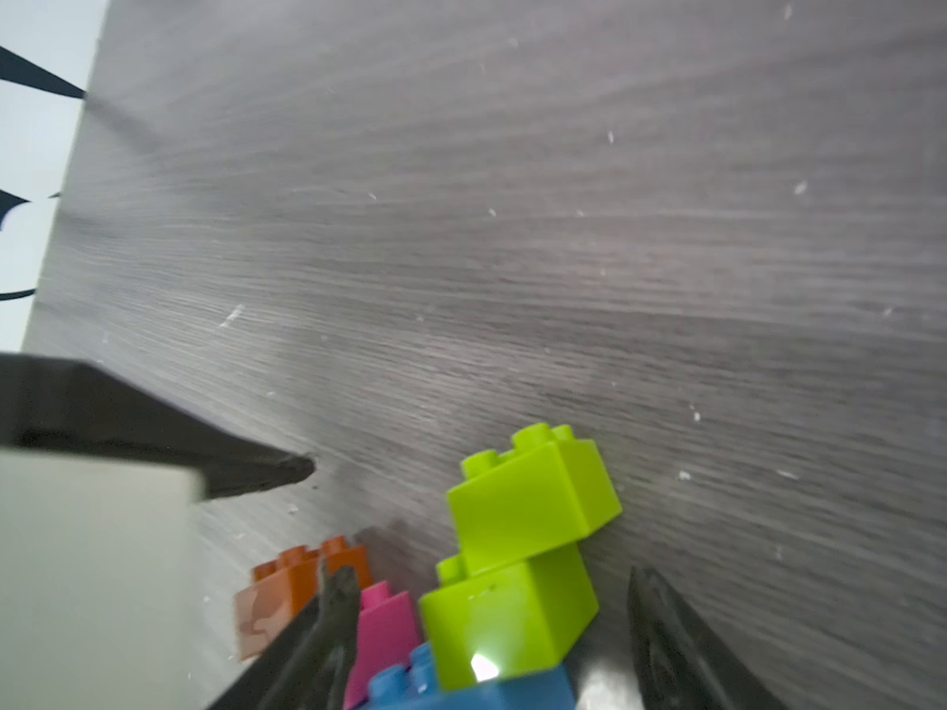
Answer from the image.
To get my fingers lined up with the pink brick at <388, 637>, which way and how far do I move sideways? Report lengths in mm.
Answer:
left: 37mm
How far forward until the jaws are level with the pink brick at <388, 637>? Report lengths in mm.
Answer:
8mm
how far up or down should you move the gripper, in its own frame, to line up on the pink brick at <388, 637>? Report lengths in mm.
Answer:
down: 35mm
